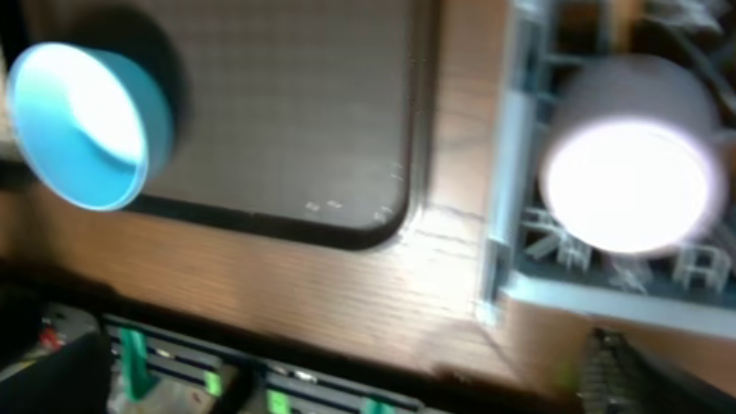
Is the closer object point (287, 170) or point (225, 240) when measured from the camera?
point (287, 170)

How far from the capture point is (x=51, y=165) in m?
0.365

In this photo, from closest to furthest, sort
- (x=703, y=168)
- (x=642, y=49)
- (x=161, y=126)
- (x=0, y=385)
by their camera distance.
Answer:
(x=0, y=385) < (x=703, y=168) < (x=642, y=49) < (x=161, y=126)

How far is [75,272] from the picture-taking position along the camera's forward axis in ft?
1.537

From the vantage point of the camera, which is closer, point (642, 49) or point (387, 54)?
point (642, 49)

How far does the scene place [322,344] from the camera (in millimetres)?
408

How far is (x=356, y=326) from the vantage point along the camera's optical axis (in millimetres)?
390

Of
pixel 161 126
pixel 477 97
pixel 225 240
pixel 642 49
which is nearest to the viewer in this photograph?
pixel 642 49

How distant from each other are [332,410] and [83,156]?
0.945 feet

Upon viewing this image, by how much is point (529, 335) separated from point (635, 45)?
19.5 centimetres

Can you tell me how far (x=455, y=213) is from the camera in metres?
0.328

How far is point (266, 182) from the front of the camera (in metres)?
0.357

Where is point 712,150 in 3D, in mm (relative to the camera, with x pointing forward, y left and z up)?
(186, -124, 21)

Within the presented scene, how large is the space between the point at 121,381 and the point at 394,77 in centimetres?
37.8

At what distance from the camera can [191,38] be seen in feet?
1.083

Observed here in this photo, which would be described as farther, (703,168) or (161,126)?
(161,126)

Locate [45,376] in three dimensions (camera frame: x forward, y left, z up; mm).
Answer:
(73, 49, -26)

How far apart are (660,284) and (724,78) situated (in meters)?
0.113

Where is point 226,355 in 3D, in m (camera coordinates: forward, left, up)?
(0.422, 0.122, -0.127)

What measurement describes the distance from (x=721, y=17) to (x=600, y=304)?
0.157 m

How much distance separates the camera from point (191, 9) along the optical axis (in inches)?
12.68

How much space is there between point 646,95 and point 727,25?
92mm

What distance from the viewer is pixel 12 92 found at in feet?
1.098
